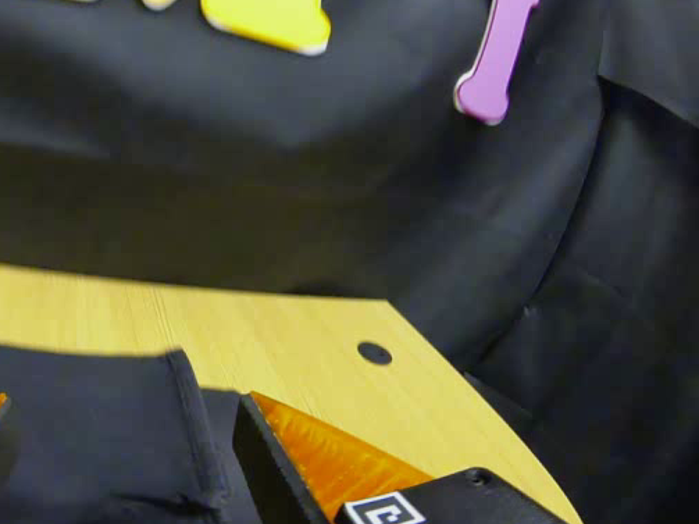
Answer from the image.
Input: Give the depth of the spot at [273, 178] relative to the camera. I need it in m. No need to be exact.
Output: I'd say 0.44 m.
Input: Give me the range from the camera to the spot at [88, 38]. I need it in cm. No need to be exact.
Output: Estimated at 27 cm.
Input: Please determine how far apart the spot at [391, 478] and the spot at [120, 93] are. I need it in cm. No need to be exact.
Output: It's about 36 cm.
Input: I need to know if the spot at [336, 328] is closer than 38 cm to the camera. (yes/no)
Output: No
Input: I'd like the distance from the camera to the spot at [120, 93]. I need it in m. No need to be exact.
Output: I'd say 0.31 m.
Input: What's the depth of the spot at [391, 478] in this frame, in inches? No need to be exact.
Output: Around 4 in.
